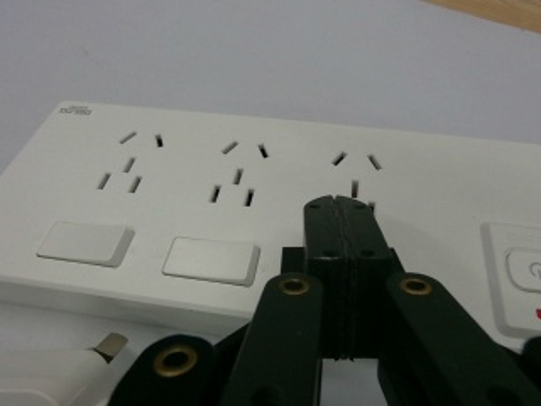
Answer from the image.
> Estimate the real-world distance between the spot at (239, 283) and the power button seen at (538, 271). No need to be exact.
9 cm.
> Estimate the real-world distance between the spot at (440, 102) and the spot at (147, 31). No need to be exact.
19 cm.
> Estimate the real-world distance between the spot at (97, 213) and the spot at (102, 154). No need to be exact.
3 cm.
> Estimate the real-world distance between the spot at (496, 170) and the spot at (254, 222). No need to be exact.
9 cm.
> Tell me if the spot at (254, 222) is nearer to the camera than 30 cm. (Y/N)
Y.
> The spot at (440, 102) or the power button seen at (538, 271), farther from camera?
The spot at (440, 102).
